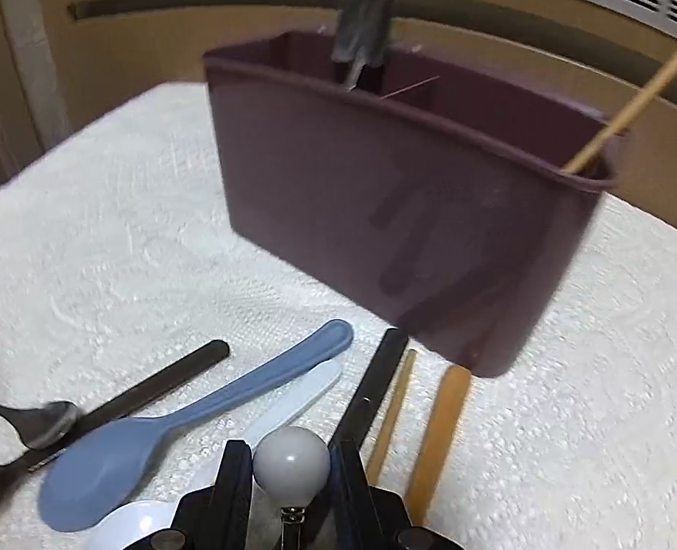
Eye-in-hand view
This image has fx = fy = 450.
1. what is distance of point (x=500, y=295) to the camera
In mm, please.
160 mm.
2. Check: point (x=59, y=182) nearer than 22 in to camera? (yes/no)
yes
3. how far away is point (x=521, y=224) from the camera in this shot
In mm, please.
Depth: 138 mm.
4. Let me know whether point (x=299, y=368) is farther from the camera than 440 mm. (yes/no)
no
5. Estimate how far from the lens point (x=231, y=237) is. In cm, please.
About 25.4 cm from the camera.
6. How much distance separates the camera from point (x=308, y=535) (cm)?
About 13.7 cm.
